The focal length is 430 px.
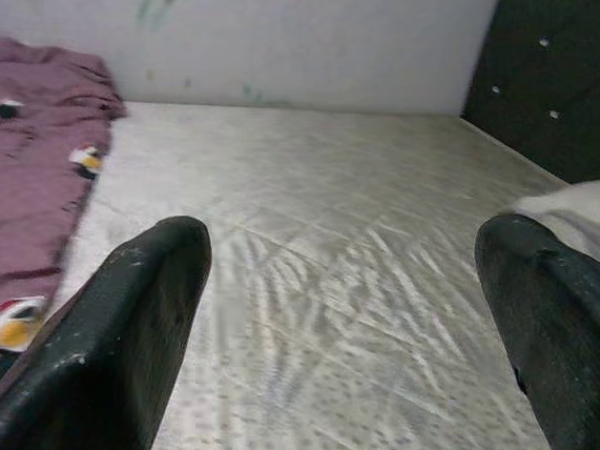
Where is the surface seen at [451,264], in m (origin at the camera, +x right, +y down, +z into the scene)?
(0.284, 0.074, 0.793)

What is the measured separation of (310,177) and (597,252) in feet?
2.028

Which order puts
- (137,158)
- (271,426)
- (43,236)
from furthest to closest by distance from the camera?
1. (137,158)
2. (43,236)
3. (271,426)

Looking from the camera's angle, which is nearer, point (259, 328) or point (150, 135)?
point (259, 328)

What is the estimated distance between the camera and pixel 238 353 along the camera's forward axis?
56.6cm

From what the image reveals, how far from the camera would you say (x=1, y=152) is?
2.938 ft

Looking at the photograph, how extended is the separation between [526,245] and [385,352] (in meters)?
0.543

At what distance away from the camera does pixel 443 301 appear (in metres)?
0.702

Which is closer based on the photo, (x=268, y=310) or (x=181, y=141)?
(x=268, y=310)

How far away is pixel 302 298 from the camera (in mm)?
669

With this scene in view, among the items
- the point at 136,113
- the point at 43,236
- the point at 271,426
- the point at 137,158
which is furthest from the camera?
the point at 136,113

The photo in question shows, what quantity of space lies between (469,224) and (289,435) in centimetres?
64.0

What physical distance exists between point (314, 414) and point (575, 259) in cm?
48.3

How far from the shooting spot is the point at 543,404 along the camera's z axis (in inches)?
2.98

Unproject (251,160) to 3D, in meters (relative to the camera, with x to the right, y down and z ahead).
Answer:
(-0.119, -0.162, 1.067)

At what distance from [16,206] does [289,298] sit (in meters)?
0.501

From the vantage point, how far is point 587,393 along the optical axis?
0.064 m

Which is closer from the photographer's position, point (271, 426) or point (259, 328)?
point (271, 426)

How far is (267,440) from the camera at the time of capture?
0.474 metres

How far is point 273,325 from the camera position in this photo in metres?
0.616

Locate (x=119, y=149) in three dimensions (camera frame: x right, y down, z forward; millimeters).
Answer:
(-428, -179, 1024)

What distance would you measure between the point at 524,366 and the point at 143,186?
0.900 metres

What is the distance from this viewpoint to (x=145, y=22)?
123.5 centimetres
